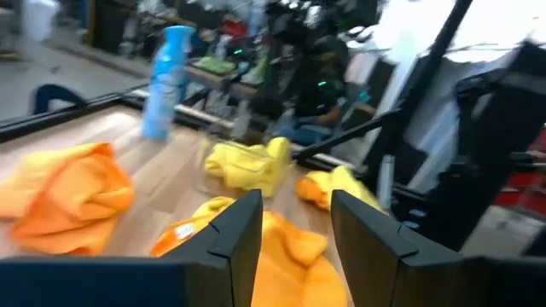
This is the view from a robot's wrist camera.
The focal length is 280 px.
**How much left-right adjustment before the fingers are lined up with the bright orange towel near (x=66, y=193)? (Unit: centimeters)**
About 24.0 centimeters left, I think.

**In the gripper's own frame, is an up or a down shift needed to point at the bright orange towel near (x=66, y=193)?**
The gripper should go down.

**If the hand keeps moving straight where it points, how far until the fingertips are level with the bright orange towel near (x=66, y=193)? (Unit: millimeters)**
Approx. 172 millimeters.

